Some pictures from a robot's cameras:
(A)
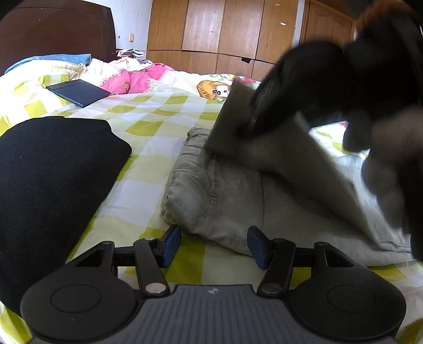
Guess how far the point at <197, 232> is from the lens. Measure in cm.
Maybe 14.9 cm.
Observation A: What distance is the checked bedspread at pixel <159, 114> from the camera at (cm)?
It's 39.3 cm away.
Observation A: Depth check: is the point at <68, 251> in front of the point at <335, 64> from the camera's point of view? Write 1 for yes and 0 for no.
0
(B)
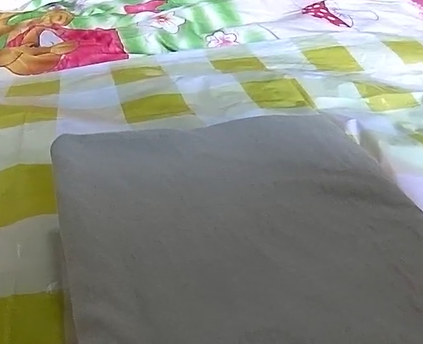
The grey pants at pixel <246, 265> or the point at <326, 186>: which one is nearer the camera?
That would be the grey pants at pixel <246, 265>.
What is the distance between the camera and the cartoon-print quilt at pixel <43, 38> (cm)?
62.4 cm or so.
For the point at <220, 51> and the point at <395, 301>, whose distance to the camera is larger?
Probably the point at <220, 51>.
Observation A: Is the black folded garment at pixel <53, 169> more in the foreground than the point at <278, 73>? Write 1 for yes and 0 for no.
0
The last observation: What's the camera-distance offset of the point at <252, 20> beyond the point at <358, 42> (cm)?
10.8 cm behind.
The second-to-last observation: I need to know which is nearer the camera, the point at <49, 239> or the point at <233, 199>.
I'd say the point at <49, 239>.
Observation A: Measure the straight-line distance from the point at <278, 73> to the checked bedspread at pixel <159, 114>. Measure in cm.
I get 33.5 cm.
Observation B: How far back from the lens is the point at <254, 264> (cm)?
Approximately 20.4 cm.
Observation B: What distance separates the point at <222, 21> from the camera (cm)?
65.9 cm, roughly.
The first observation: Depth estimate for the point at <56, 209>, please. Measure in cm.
12.5 cm or so.
